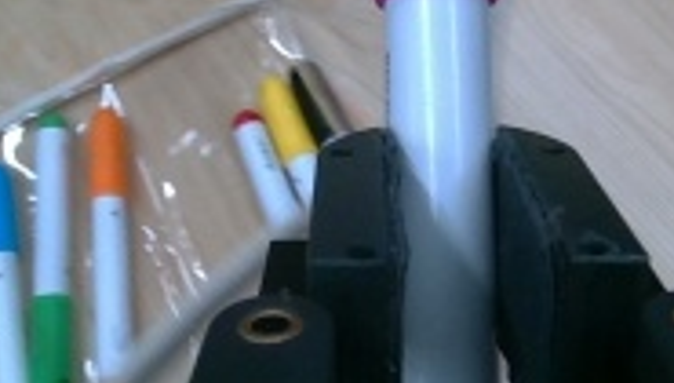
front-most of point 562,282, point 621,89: Point 562,282
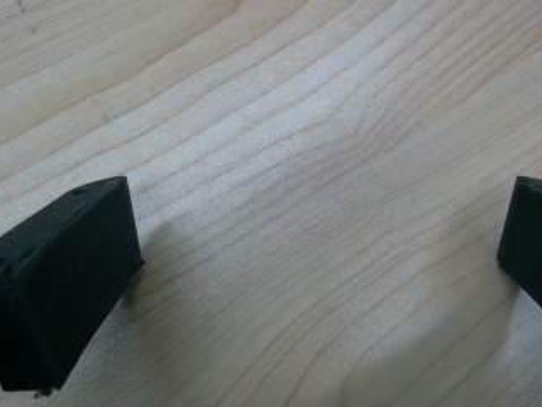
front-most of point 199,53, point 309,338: Point 309,338
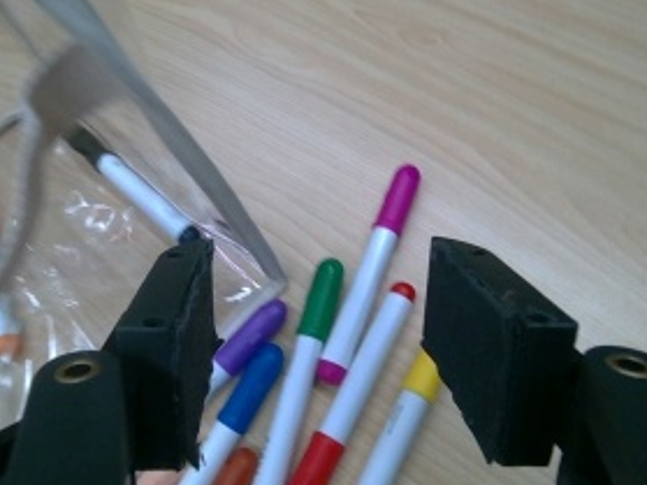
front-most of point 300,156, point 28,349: Point 28,349
